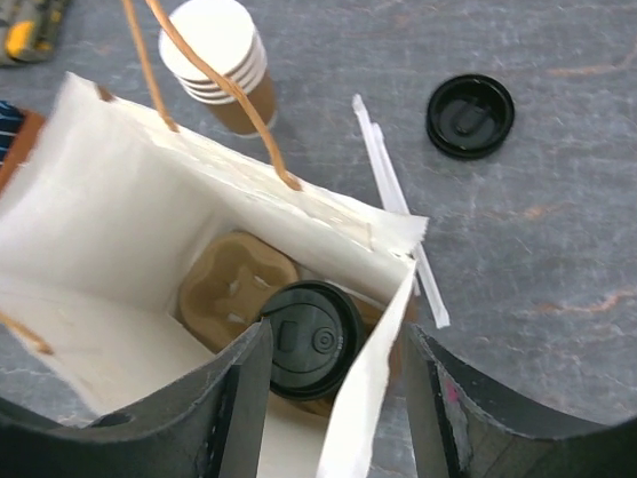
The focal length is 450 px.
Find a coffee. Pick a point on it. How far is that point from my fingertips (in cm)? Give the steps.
Where the fingertips would meet: at (335, 332), depth ≈ 14.9 cm
Coffee: at (310, 339), depth ≈ 31.5 cm
Forward = object depth − fingertip depth = 31.5 − 14.9 = 16.6 cm
Right of the fingertips ≈ -2.0 cm
Down from the fingertips ≈ 2.8 cm
Straight-line distance = √(forward² + right² + down²) = √(16.6² + (-2.0)² + 2.8²) = 17.0 cm
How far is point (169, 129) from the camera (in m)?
0.232
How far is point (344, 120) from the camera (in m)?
0.512
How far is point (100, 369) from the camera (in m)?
0.233
